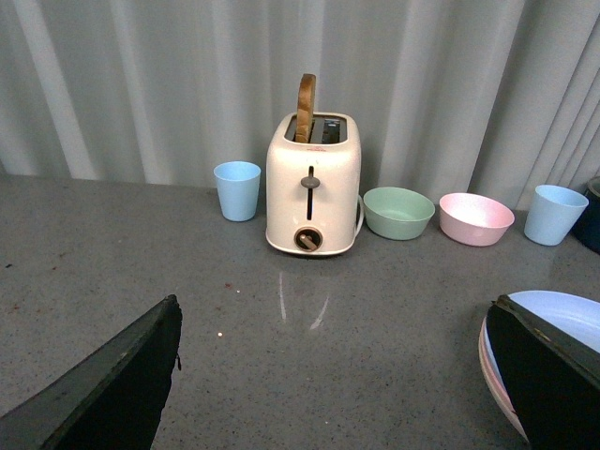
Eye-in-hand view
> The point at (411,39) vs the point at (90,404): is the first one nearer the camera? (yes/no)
no
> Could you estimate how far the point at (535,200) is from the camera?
roughly 61.6 centimeters
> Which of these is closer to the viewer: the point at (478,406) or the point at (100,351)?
the point at (100,351)
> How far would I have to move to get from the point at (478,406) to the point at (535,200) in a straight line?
roughly 40.1 centimeters
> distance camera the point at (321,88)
roughly 65.5 centimeters
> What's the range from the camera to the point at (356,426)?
roughly 34.3 centimeters
